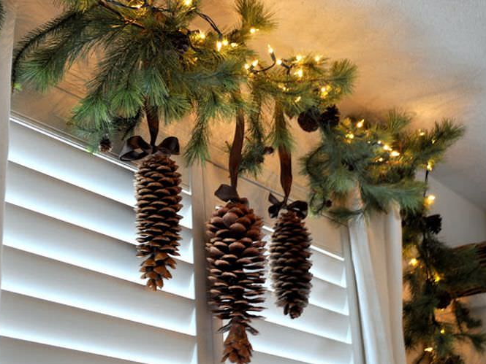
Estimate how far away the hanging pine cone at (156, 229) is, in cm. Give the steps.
Endpoints: (158, 153), (158, 290)
Physical size ~ 28.4 cm
Size in the image = 290 - 153 = 137 px
Focal length ~ 840 px
Distance = focal length * physical size / size in the image = 840 * 28.4 / 137 = 174.1 cm
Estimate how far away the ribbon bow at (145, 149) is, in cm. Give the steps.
Endpoints: (123, 149), (180, 149)
Physical size ~ 12.3 cm
Size in the image = 180 - 123 = 57 px
Distance = focal length * physical size / size in the image = 840 * 12.3 / 57 = 181.3 cm
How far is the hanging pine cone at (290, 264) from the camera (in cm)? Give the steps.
Endpoints: (289, 210), (292, 319)
Physical size ~ 26.6 cm
Size in the image = sqrt((292 - 289)**2 + (319 - 210)**2) = 109 px
Distance = focal length * physical size / size in the image = 840 * 26.6 / 109 = 205.0 cm
